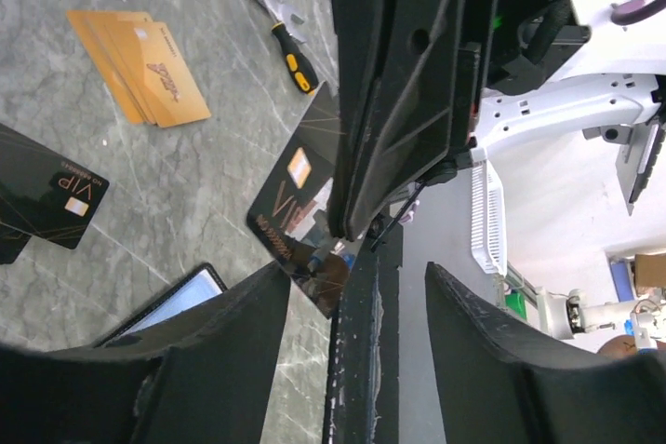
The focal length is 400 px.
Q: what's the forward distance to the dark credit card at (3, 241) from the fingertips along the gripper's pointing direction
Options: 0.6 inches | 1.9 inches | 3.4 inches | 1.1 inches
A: 1.9 inches
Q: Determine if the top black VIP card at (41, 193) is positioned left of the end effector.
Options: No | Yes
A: Yes
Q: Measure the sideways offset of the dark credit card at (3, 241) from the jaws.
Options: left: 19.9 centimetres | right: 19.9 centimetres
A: left: 19.9 centimetres
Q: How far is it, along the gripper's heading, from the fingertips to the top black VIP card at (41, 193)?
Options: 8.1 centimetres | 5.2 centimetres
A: 8.1 centimetres
